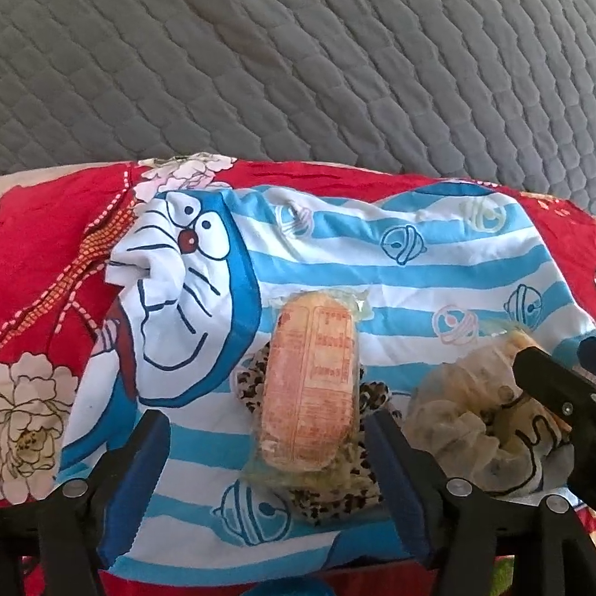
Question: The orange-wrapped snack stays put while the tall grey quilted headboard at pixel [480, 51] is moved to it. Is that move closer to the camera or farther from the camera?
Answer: Closer

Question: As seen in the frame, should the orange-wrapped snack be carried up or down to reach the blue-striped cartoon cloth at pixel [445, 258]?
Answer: Up

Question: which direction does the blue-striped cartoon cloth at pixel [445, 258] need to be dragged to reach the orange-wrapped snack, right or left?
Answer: Left

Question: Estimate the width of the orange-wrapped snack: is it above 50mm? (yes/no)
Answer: No

